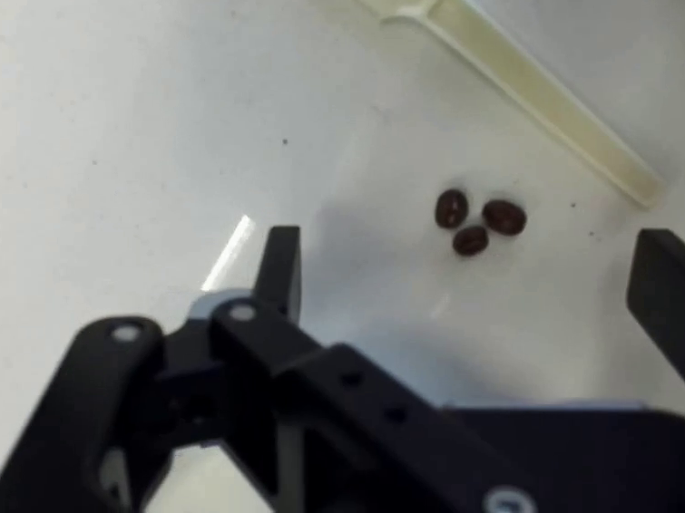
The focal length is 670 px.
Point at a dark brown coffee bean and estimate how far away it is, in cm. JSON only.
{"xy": [503, 215], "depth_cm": 17.8}
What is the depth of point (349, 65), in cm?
16.4
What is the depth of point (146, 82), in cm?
16.2
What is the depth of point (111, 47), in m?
0.16
